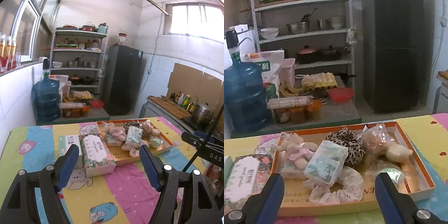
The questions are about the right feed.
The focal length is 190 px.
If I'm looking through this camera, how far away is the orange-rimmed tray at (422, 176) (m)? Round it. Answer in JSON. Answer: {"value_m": 0.34}
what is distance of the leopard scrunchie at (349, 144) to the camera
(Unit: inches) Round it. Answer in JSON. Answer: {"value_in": 15}
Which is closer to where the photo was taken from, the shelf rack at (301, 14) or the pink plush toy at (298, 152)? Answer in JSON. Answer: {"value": "pink plush toy"}
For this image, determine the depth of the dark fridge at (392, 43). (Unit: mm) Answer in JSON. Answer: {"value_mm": 1778}
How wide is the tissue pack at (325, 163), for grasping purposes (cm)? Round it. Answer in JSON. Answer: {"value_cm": 6}
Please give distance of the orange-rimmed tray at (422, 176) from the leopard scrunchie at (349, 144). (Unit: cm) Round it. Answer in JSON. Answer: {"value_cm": 16}
